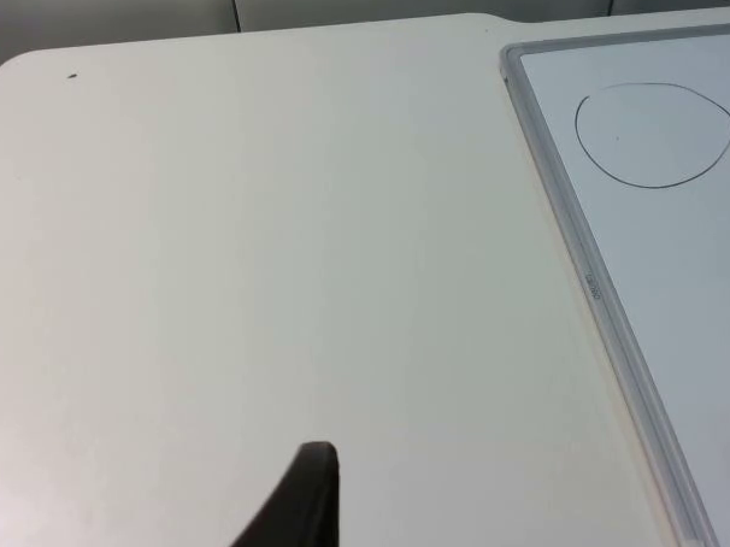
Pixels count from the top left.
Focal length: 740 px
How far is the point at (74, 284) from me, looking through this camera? approximately 20.8 in
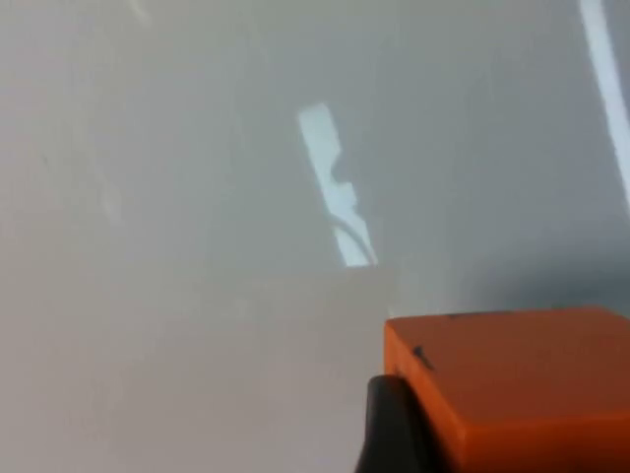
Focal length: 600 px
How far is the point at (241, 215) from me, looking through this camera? approximately 7.2 in
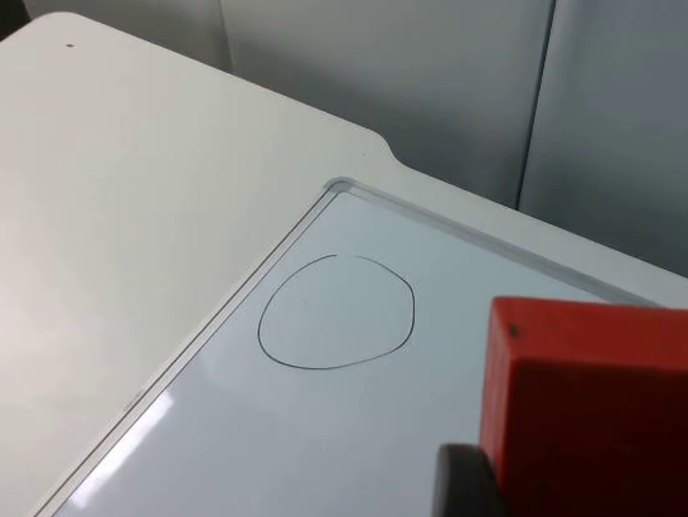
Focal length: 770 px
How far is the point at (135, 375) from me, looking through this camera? approximately 24.8 in
